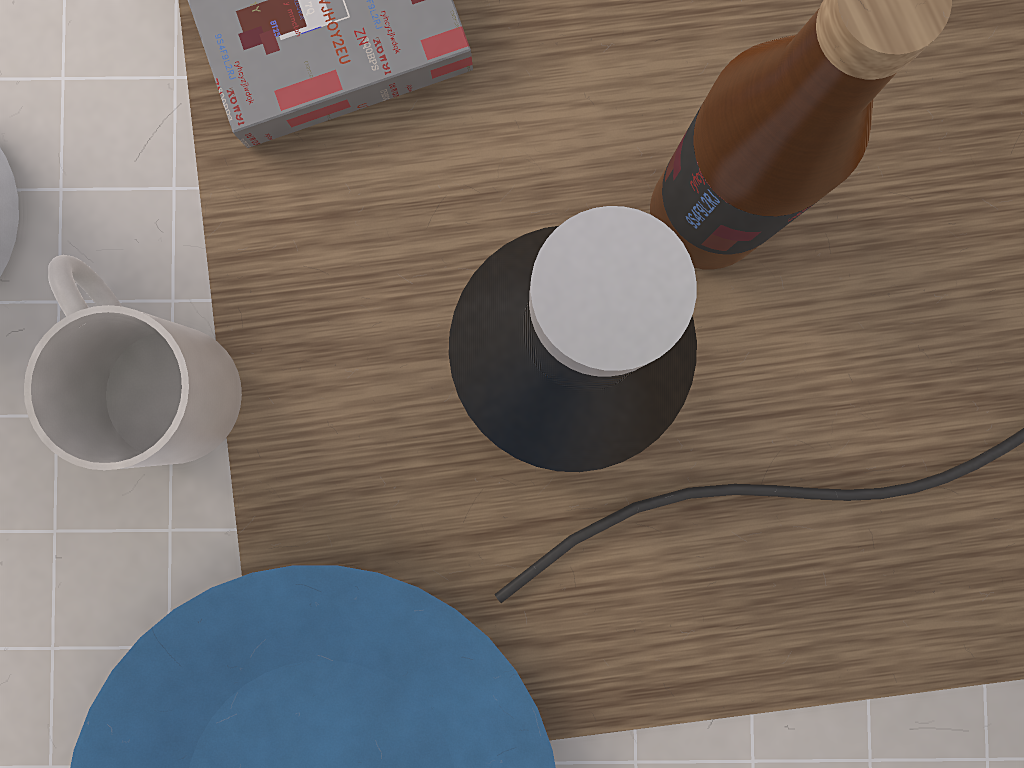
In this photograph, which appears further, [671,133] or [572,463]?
[671,133]

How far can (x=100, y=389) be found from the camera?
1.496 ft

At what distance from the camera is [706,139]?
33.5 centimetres

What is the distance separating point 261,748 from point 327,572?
9.8 centimetres

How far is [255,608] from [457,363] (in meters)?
0.231

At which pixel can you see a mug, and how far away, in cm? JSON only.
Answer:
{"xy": [125, 381], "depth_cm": 46.3}

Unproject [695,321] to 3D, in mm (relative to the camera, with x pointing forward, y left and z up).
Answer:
(468, -93, 32)

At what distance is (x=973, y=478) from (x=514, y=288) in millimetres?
328

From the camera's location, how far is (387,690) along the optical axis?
454 millimetres

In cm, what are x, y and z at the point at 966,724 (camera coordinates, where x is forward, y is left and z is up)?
(45.8, -22.7, -17.0)

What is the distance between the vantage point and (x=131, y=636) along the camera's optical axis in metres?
0.461

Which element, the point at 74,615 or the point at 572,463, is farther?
the point at 74,615

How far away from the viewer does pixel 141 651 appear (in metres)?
0.436

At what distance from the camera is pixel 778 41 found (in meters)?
0.309

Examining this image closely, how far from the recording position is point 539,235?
0.275 meters

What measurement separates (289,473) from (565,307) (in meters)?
0.328

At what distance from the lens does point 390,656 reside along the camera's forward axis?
1.481 feet
